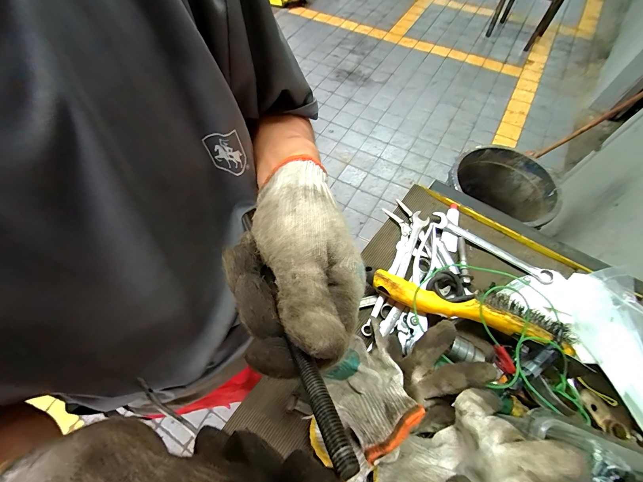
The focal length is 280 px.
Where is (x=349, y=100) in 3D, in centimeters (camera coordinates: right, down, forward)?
(20.9, -106.9, 213.7)

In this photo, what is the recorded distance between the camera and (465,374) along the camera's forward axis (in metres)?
0.295

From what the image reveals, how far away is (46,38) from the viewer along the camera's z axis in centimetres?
13.2

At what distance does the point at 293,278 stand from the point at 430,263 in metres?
0.331

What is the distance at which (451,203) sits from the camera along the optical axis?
482 mm

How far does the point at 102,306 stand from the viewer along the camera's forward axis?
0.228 m

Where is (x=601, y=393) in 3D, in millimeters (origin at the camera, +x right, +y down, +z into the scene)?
(342, 186, 344)

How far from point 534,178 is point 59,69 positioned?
1532 mm

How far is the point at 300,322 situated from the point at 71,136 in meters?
0.159

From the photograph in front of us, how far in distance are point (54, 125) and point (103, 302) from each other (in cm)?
14.2

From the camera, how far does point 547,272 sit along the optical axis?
42.1 cm

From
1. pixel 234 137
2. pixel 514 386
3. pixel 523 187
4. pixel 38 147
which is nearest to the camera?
pixel 38 147

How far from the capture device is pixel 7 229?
0.503 feet

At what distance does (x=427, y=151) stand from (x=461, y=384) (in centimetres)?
189.1

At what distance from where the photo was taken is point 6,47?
12.4cm

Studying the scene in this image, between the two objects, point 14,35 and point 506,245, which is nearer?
point 14,35

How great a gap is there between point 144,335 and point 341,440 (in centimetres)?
25.0

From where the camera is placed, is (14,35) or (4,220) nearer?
(14,35)

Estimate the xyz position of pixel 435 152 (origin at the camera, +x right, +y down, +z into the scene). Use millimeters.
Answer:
(786, -611, 1943)

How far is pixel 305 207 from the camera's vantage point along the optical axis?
0.180 meters

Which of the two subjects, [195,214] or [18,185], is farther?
[195,214]

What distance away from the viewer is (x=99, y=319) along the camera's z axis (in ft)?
0.763

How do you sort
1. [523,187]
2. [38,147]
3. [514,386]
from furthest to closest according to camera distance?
[523,187] > [514,386] > [38,147]
